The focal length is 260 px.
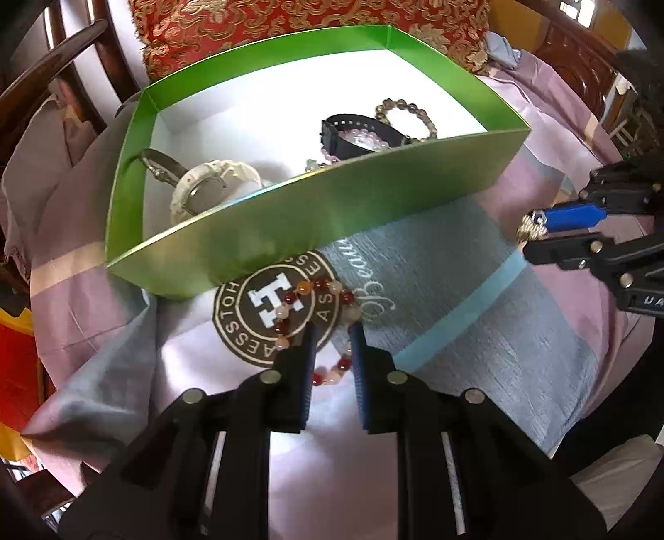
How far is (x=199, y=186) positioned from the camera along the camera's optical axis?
14.5 centimetres

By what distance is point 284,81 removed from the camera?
0.22 metres

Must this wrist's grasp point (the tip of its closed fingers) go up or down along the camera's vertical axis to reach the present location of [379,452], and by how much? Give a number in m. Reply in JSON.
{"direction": "down", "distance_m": 0.070}

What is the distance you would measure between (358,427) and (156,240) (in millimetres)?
137

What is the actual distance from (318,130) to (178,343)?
20.1cm

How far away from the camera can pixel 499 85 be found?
0.24 m

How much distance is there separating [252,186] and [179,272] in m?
0.09

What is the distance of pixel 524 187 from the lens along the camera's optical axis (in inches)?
7.09

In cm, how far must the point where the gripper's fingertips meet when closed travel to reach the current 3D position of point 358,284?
3.7

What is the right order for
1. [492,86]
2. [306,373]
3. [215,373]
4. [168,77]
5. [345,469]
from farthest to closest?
1. [492,86]
2. [168,77]
3. [215,373]
4. [345,469]
5. [306,373]

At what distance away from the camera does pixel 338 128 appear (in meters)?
0.19

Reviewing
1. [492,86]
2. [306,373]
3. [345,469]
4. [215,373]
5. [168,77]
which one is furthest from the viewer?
[492,86]

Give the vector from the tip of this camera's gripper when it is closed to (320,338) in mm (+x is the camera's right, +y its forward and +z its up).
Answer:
(-6, 11, -7)

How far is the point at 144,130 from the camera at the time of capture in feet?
0.49

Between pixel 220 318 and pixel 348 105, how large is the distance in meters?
0.22

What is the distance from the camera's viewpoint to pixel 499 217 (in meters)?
0.17

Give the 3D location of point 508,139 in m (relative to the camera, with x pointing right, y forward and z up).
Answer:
(0.115, 0.121, 0.081)

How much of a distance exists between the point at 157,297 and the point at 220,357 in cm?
6.5

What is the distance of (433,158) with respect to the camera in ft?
0.38

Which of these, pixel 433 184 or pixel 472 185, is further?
pixel 472 185

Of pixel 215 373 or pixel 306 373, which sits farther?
pixel 215 373

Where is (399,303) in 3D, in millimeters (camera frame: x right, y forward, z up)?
(41, 149, -23)

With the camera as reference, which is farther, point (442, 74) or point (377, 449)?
point (442, 74)

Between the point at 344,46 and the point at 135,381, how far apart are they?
343 millimetres

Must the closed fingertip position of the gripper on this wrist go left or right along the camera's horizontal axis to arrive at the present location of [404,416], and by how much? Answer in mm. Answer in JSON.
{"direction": "right", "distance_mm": 21}

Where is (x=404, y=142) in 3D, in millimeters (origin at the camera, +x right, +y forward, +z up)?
(54, 168, 91)

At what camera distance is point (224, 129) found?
21.2 cm
